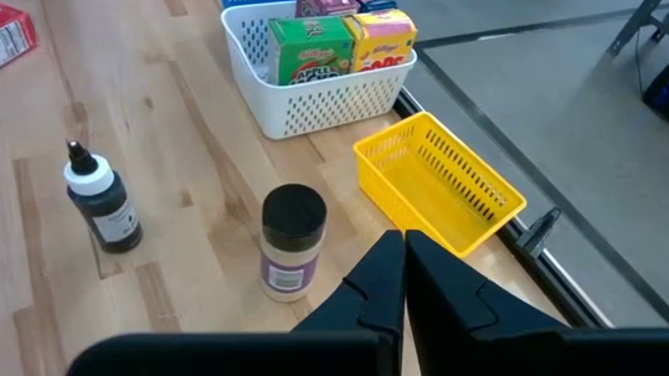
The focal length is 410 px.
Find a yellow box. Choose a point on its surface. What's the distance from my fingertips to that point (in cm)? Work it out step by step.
Where the fingertips would meet: at (411, 254), depth: about 10.9 cm
Yellow box: at (382, 30), depth: about 41.0 cm
Forward = object depth - fingertip depth = 41.0 - 10.9 = 30.1 cm
Right of the fingertips: about 0.0 cm
Down from the fingertips: about -17.6 cm
Straight-line distance = sqrt(forward^2 + right^2 + down^2) = sqrt(30.1^2 + 0.0^2 + (-17.6)^2) = 34.9 cm
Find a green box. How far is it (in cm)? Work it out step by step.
Pixel: (310, 41)
Edge pixels: (309, 17), (312, 79)
Size in pixels = sqrt((312 - 309)^2 + (79 - 17)^2) = 62 px
True size: about 5.8 cm
Distance = focal length * true size / size in pixels = 410 * 5.8 / 62 = 38.4 cm
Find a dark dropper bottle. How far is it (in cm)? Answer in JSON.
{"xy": [96, 189], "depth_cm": 28.1}
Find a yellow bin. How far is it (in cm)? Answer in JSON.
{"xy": [443, 196], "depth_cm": 45.4}
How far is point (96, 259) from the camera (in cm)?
33.5
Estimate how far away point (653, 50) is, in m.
2.700
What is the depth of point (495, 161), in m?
1.721
